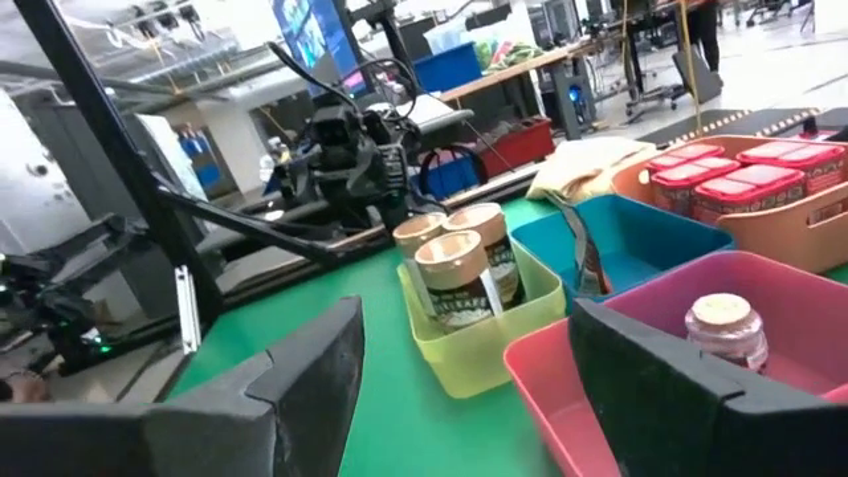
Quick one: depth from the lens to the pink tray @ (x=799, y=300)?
259 millimetres
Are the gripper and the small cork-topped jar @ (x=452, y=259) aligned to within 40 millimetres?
no
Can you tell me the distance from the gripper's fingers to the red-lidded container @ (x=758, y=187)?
341 millimetres
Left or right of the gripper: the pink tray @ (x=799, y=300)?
right
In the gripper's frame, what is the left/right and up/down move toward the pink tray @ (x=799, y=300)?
right by 213 millimetres, then down by 70 millimetres
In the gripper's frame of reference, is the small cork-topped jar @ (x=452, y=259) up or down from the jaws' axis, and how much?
down by 77 millimetres
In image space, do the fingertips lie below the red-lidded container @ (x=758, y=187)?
yes
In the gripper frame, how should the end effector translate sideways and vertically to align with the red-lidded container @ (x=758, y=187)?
right by 247 millimetres, then down by 24 millimetres
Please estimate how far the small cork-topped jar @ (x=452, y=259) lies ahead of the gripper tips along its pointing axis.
216 millimetres
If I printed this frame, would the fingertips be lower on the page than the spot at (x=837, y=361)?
no
